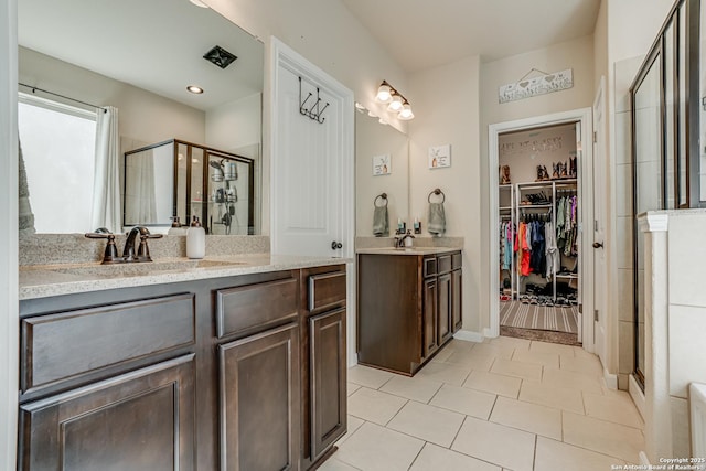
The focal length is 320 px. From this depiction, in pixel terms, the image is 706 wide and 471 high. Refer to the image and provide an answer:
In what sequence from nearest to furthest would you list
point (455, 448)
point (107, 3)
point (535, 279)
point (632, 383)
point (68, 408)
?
point (68, 408) → point (107, 3) → point (455, 448) → point (632, 383) → point (535, 279)

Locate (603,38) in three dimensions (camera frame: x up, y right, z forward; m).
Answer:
(1.45, 1.84, 2.35)

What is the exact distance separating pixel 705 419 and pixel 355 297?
193 cm

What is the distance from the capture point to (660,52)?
5.52 feet

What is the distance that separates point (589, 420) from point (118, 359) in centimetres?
224

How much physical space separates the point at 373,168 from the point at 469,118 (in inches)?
46.4

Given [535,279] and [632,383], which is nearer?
[632,383]

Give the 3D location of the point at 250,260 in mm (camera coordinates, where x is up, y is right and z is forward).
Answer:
(-111, -448, 1409)

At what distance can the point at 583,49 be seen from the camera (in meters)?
2.94

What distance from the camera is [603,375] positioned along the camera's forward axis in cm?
229

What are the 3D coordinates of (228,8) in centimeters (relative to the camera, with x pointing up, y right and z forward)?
(116, -63, 164)

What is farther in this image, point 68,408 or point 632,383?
point 632,383

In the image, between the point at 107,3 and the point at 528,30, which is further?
the point at 528,30

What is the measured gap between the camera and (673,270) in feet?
3.85

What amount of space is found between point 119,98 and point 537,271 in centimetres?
544

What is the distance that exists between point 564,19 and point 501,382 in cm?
296

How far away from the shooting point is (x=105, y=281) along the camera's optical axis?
0.72 meters

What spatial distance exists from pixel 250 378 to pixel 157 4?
1.58 meters

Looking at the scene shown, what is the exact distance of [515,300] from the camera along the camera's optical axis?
16.4 feet

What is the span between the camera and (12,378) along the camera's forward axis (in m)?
0.60

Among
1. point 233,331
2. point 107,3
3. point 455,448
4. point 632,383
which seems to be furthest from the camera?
point 632,383

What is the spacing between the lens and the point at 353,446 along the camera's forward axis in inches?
62.0

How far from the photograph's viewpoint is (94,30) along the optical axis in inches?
47.1
